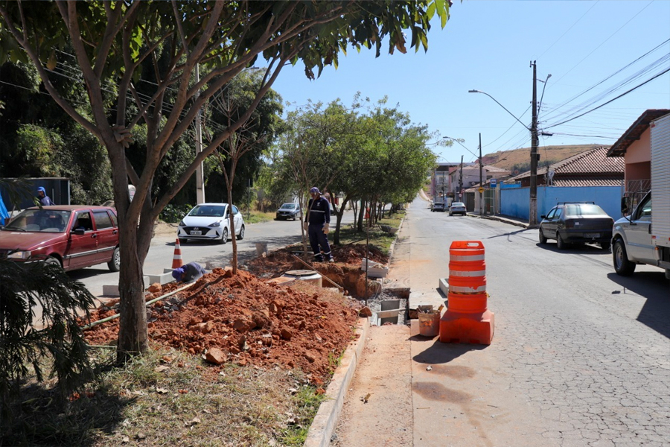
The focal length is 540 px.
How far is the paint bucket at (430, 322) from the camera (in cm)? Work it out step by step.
Edge pixels: (434, 310), (434, 336)
Physical size ≈ 33.2 cm
Size in pixels = 336 − 310 = 26 px
Depth = focal length × physical size / size in pixels = 540 × 33.2 / 26 = 689.5 cm
